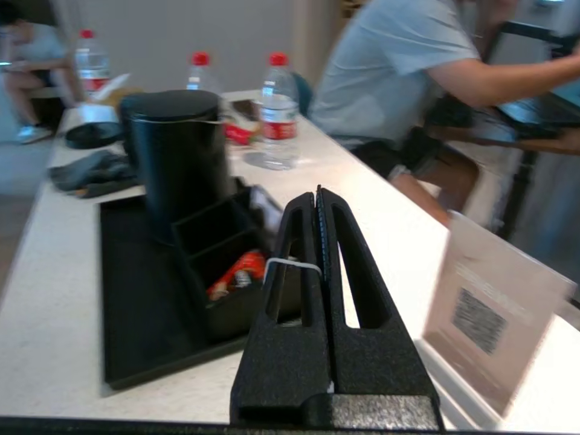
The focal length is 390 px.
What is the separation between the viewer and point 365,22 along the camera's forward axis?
1042 millimetres

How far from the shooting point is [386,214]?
2.005ft

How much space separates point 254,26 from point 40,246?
5.978 ft

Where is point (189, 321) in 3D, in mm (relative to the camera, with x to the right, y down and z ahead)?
(-110, 114, 426)

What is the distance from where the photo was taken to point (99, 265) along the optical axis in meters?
0.508

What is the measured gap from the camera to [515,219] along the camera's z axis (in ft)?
4.138

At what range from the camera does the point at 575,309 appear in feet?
4.944

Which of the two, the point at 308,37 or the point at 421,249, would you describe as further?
the point at 308,37

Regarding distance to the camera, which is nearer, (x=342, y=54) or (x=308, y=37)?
(x=342, y=54)

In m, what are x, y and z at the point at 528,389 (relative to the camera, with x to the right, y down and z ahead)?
(0.219, 0.158, 0.356)

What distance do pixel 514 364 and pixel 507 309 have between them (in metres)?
0.045

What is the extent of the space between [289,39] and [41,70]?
6.983ft

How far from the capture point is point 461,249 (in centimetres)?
31.8

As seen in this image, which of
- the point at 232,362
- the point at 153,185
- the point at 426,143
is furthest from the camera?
the point at 426,143

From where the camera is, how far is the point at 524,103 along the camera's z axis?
3.758 feet

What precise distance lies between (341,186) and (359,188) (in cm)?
3.2

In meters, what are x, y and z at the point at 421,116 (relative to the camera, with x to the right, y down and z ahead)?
(0.401, -0.308, 1.191)

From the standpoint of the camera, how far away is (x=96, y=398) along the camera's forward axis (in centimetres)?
35.3

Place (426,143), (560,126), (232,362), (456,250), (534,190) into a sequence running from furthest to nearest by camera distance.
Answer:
(534,190)
(426,143)
(560,126)
(232,362)
(456,250)

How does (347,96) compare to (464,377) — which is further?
(347,96)

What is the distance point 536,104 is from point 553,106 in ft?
0.139

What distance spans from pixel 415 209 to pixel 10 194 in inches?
103.81

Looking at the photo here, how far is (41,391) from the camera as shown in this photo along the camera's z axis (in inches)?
14.15
